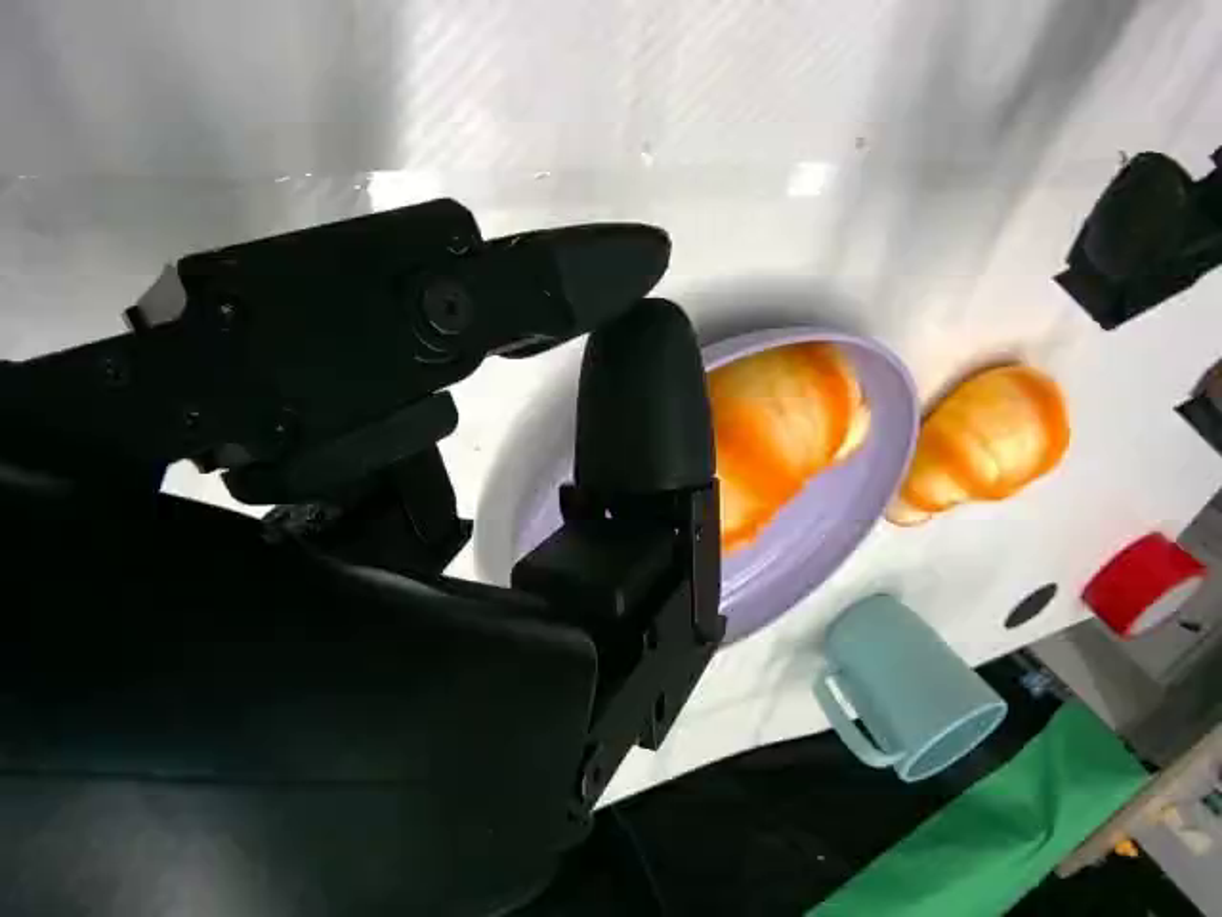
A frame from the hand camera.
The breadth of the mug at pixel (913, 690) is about 113 mm.
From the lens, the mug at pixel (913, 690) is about 441 mm away.
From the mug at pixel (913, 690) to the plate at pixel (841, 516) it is 144 mm.
